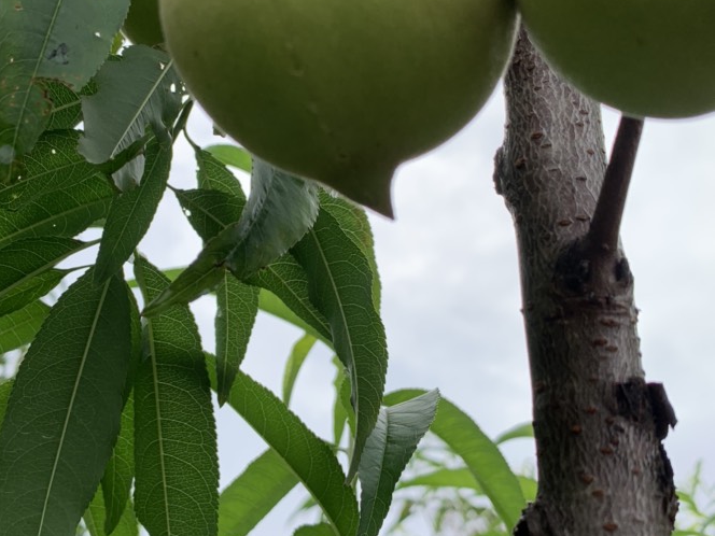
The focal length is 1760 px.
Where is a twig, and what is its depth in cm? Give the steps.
Location: (613, 193)
Edge pixels: (593, 271), (632, 118)
Apparent size = sqrt((632 - 593)^2 + (271 - 118)^2) = 158 px
Actual size: about 3.5 cm
Depth = focal length * actual size / apparent size = 1760 * 3.5 / 158 = 39.0 cm
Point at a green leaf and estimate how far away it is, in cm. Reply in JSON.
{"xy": [173, 463], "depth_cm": 47.0}
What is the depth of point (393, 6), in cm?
32.0
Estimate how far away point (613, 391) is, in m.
0.394
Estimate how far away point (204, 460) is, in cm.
46.9
